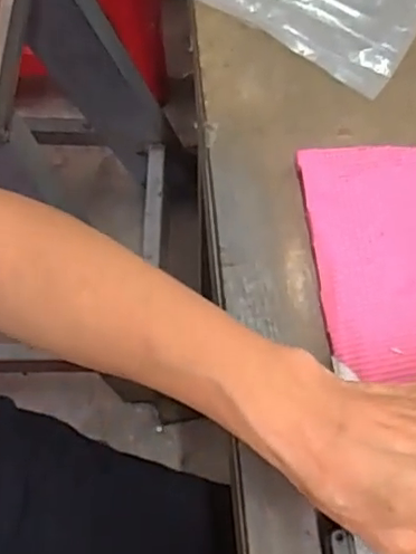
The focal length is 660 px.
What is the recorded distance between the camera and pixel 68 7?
0.742 metres

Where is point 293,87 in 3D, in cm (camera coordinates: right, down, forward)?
(6.2, -13.7, 46.3)

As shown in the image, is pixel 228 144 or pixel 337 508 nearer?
pixel 337 508

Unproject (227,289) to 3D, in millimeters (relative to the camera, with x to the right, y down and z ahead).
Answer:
(12, 7, 406)

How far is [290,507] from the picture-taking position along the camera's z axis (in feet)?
1.190

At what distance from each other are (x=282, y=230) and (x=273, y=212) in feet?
0.045

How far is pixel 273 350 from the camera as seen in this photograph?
0.323 m

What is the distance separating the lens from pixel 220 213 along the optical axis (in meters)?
0.425

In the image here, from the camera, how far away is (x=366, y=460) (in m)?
0.290

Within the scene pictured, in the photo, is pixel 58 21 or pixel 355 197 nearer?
pixel 355 197

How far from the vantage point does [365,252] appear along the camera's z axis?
40.3 centimetres

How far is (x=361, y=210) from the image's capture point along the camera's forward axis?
41.1 centimetres

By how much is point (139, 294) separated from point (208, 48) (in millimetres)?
234

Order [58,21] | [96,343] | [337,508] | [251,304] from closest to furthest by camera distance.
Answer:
[337,508], [96,343], [251,304], [58,21]

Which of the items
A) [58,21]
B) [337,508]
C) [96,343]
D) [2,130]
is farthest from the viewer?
[58,21]

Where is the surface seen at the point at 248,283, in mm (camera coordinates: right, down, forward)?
(26, 3, 408)

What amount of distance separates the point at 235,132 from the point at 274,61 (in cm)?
6.6

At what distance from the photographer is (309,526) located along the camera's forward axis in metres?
0.358

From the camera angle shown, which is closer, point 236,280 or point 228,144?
point 236,280

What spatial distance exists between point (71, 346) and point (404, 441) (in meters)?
0.170

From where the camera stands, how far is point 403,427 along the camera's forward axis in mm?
297

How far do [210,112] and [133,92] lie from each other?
48.2cm

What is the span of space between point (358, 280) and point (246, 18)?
0.223m
